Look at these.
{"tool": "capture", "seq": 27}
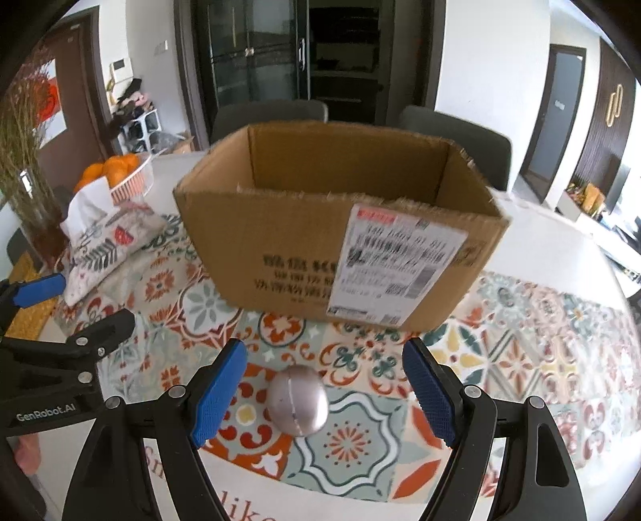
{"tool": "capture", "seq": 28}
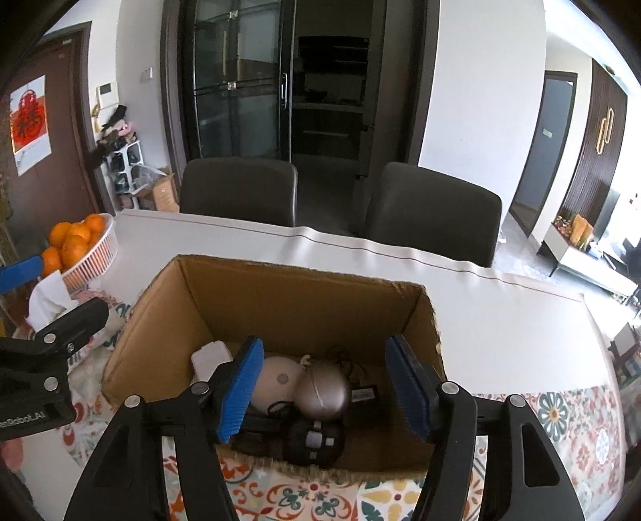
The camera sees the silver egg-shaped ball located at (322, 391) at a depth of eight inches.
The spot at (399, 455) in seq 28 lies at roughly seven inches from the camera.
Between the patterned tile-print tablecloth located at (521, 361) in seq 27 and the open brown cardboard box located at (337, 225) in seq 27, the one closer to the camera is the open brown cardboard box.
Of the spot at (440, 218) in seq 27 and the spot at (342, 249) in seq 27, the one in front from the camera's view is the spot at (440, 218) in seq 27.
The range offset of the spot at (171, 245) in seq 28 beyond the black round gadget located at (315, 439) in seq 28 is eleven inches.
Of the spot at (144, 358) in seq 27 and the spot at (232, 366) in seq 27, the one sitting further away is the spot at (144, 358) in seq 27.
